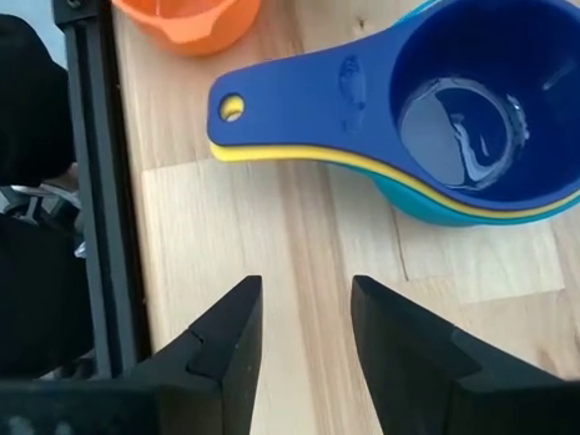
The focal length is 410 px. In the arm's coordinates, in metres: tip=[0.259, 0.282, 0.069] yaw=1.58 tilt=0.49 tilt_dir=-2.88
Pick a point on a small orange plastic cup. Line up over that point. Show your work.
Small orange plastic cup: pixel (195, 26)
Going straight down, the gripper lands at: (313, 282)
Offset right in the image ≈ -0.049 m
Offset up in the image ≈ 0.109 m
Image right, in the arm's axes = (cos(yaw), sin(yaw)) = (cos(1.58), sin(1.58)) = (-0.009, 1.000)
Image up, in the arm's axes = (-sin(yaw), cos(yaw)) = (-1.000, -0.009)
Move = offset right × image right + offset up × image up = -0.049 × (-0.009, 1.000) + 0.109 × (-1.000, -0.009) = (-0.109, -0.050) m
Goal = tip + move = (0.259, 0.282) + (-0.109, -0.050) = (0.150, 0.232) m
Length of the move = √((-0.109)² + (-0.050)²) = 0.120 m
Already lined up (within 0.02 m)? 0.120 ≥ 0.02, so no
